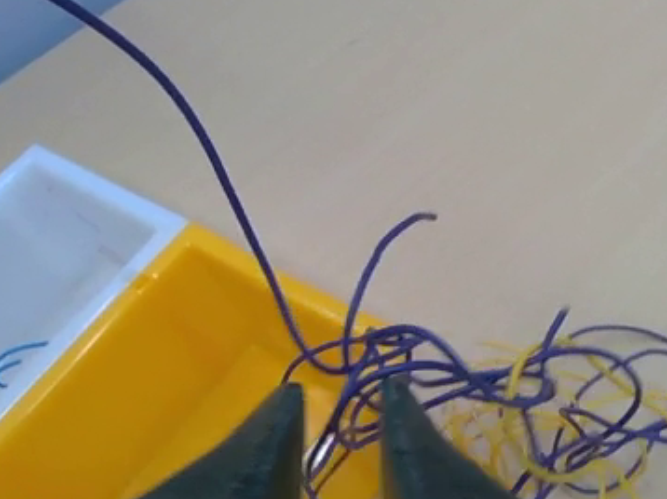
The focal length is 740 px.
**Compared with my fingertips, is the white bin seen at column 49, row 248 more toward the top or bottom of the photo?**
top

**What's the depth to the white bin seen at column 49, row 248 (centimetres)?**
38cm

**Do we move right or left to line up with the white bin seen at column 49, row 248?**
left

